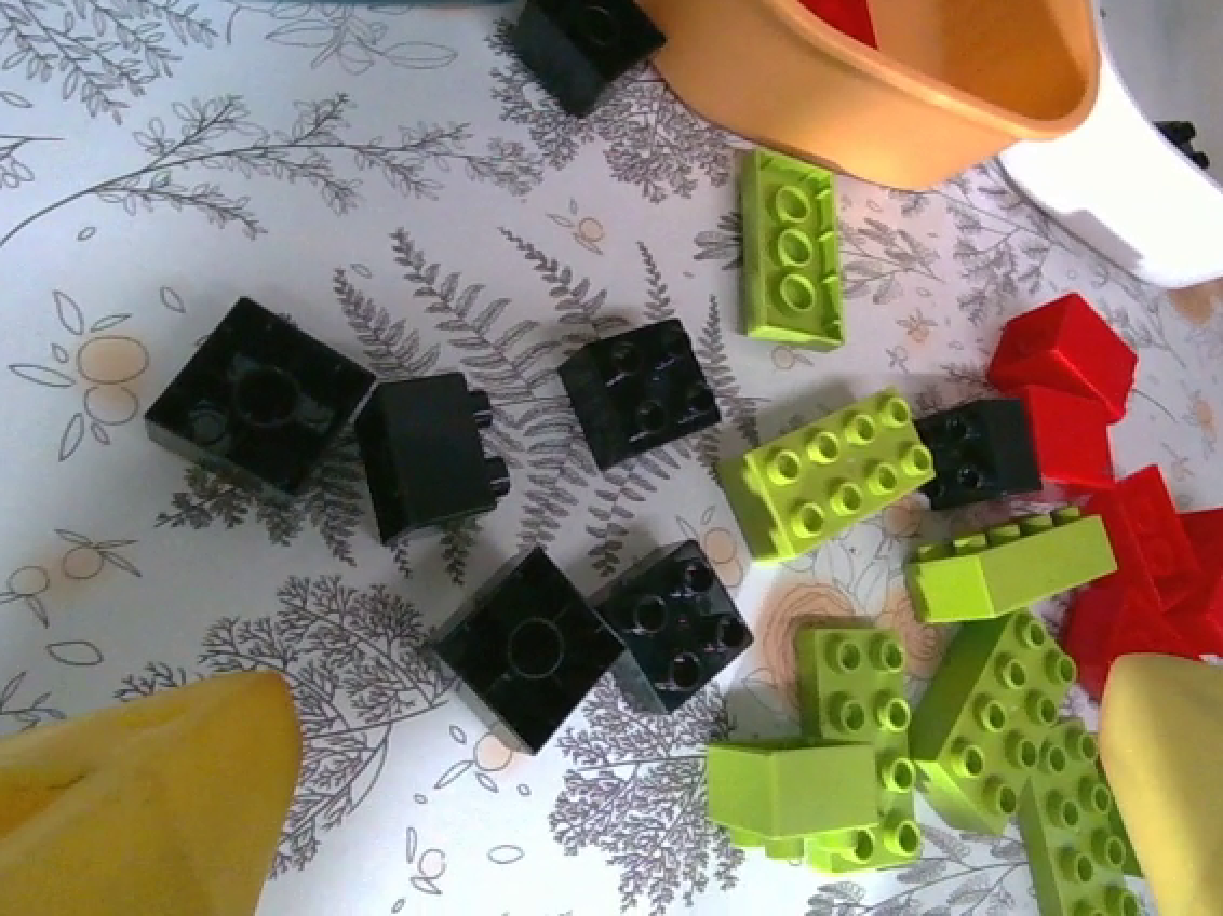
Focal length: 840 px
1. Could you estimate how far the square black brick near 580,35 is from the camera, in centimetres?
23.8 centimetres or so.
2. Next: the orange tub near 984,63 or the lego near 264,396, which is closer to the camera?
Going with the lego.
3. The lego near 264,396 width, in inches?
Around 1.2 inches across.
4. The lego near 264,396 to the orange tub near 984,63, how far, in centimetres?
Best guess: 28.9 centimetres.
